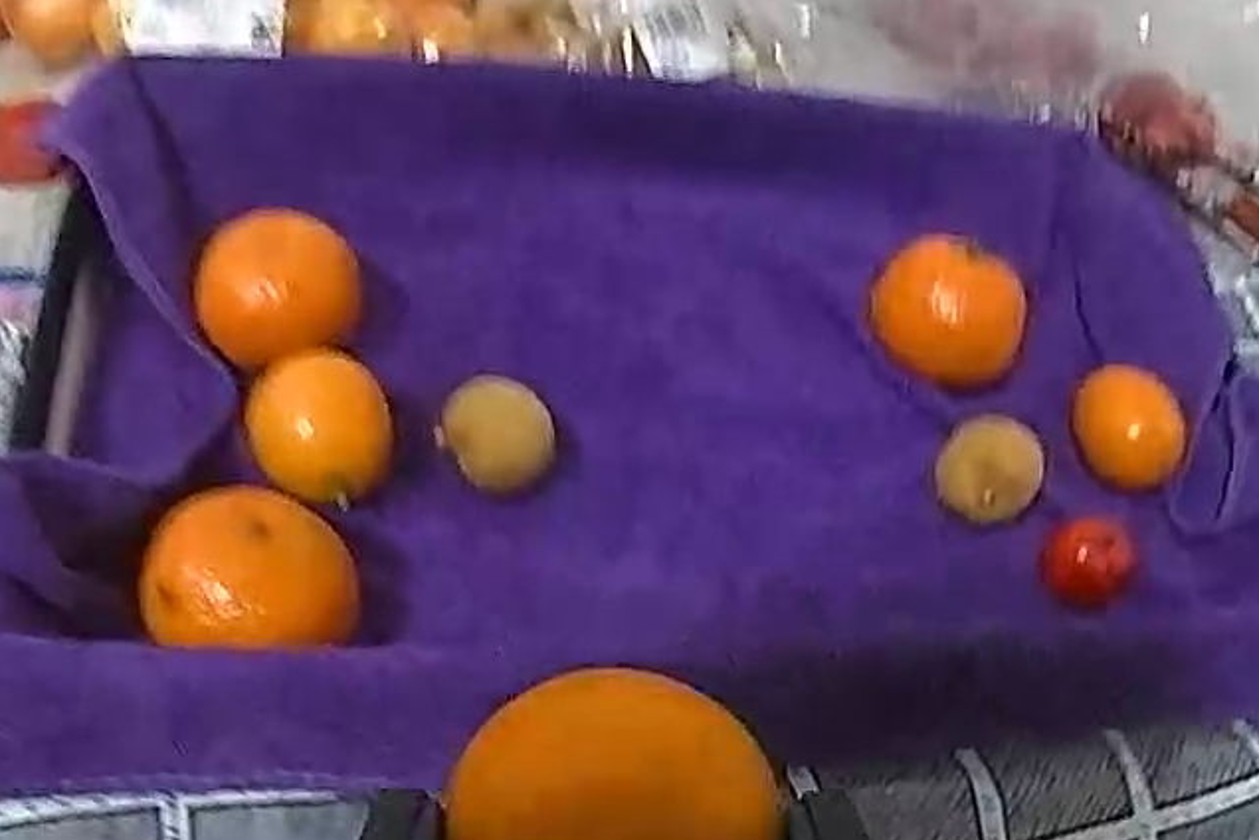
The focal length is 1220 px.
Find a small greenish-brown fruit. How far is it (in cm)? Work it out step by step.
Pixel: (497, 430)
Endpoints: (467, 383), (533, 487)
Size in pixels = √((533 − 467)² + (487 − 383)²) = 123 px
True size ≈ 2.8 cm
Depth = focal length × true size ÷ size in pixels = 1220 × 2.8 ÷ 123 = 27.8 cm
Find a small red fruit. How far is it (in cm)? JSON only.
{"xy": [1087, 559], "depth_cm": 28.5}
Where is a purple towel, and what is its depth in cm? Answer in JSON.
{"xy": [689, 371], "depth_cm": 32.0}
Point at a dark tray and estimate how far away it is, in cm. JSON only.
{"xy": [52, 349], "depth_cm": 25.4}
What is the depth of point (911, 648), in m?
0.235
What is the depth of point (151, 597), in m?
0.216
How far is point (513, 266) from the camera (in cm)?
33.2
